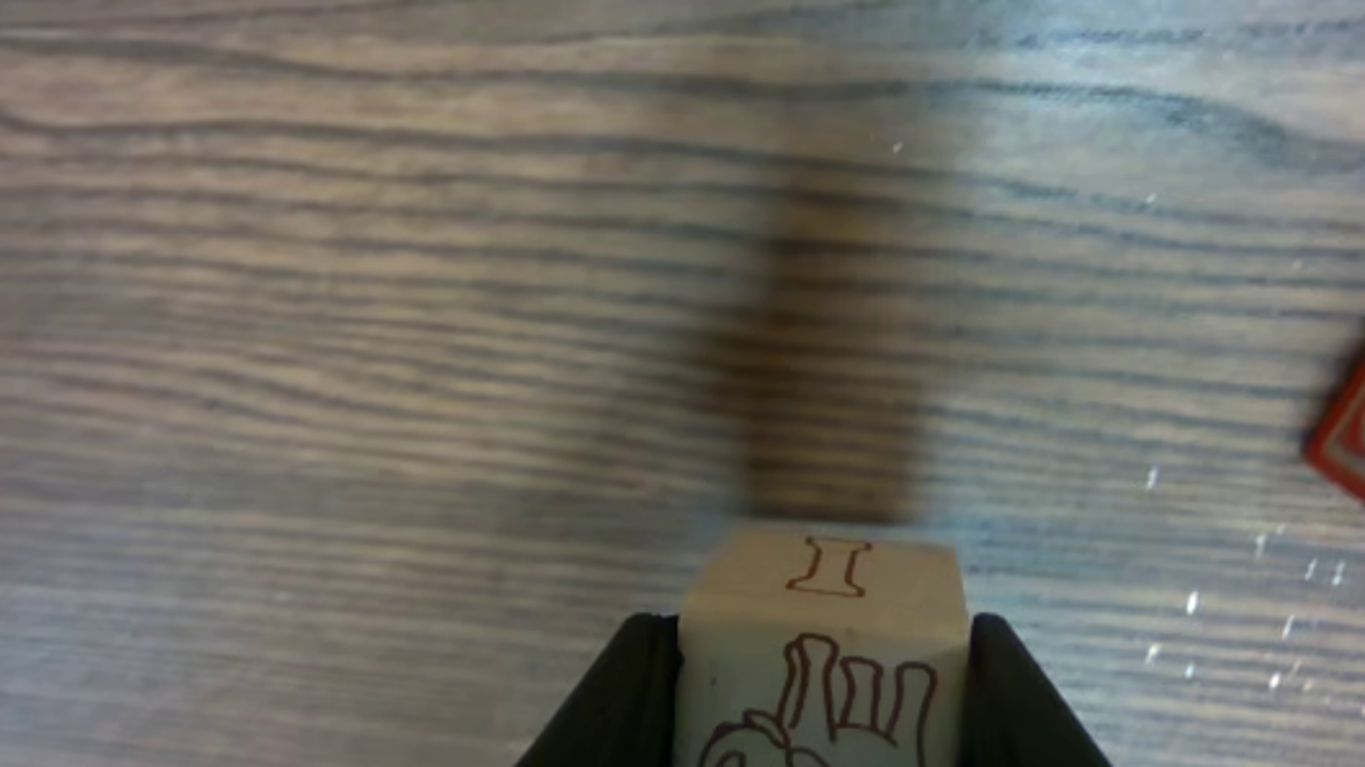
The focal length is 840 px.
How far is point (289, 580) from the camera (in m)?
0.15
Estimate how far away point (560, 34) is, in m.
0.13
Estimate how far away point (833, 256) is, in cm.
12.9
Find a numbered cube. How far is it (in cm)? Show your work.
Location: (822, 637)
Opposite edges: (680, 677), (958, 692)
Size in the image = sqrt((958 - 680)**2 + (692 - 677)**2) = 278 px
True size ~ 2.8 cm
Depth = focal length * true size / size in the image = 840 * 2.8 / 278 = 8.5 cm
